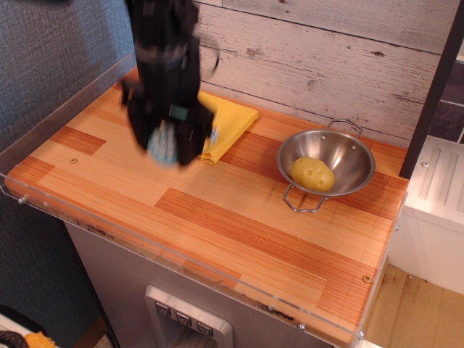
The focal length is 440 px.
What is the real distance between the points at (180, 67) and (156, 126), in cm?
8.2
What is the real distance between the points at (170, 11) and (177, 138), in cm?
10.5
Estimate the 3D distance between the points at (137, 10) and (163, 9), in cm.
2.2
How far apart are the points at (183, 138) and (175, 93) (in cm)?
3.8
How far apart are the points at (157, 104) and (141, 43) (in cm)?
5.2
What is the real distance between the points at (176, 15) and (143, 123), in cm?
11.6
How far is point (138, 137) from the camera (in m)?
0.412
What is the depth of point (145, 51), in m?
0.340
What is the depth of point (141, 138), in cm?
41.0
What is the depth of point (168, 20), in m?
0.323
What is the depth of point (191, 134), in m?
0.374
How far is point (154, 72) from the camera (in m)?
0.354
